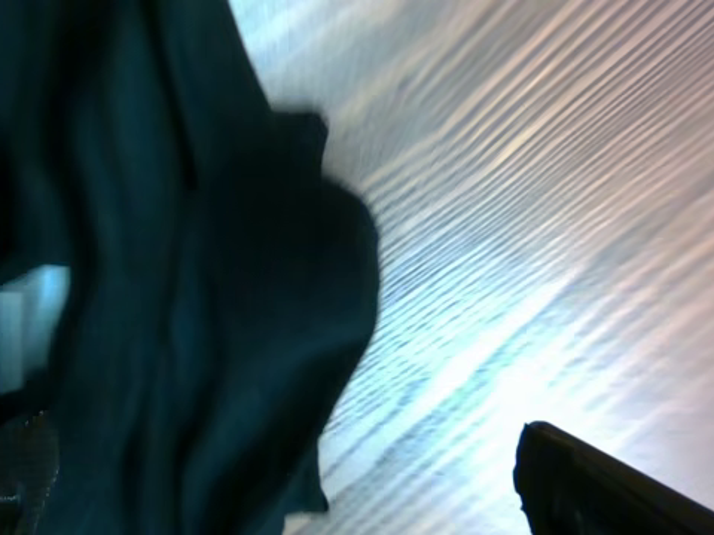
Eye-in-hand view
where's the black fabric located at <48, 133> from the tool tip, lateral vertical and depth To bring the fingertips to the black fabric located at <48, 133>, the gripper must move 0.076 m left, 0.044 m up and 0.085 m forward.
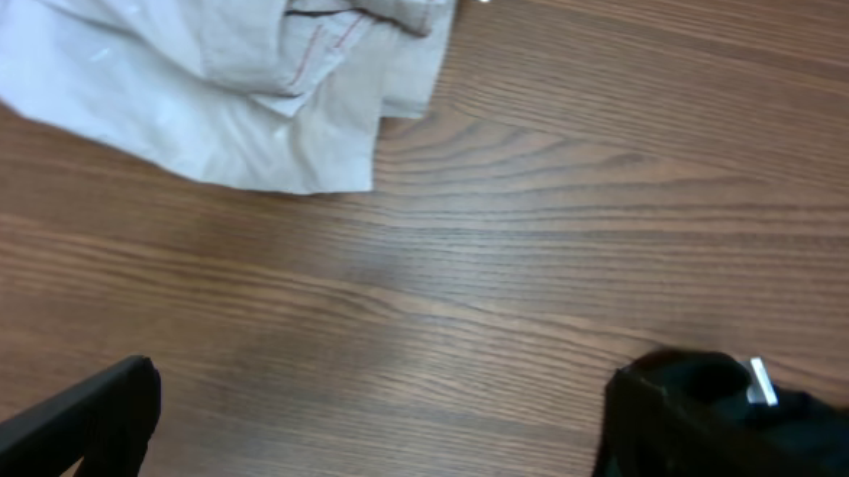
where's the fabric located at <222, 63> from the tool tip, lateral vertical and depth To bring the fingertips to the fabric located at <222, 63>, the gripper must move 0.075 m left, 0.041 m up and 0.152 m forward.
